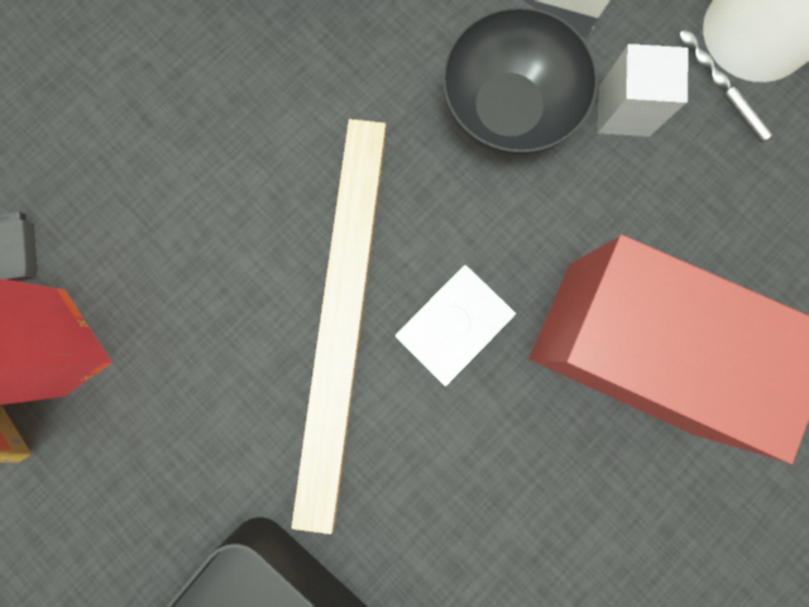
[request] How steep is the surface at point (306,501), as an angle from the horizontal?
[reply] 0 degrees
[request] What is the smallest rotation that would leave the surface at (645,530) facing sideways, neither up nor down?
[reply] 90 degrees
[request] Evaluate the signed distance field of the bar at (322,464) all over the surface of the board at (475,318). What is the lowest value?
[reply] 2.3 cm
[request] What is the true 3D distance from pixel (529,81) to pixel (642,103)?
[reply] 7.5 cm
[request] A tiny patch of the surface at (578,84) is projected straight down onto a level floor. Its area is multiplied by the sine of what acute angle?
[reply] 35 degrees
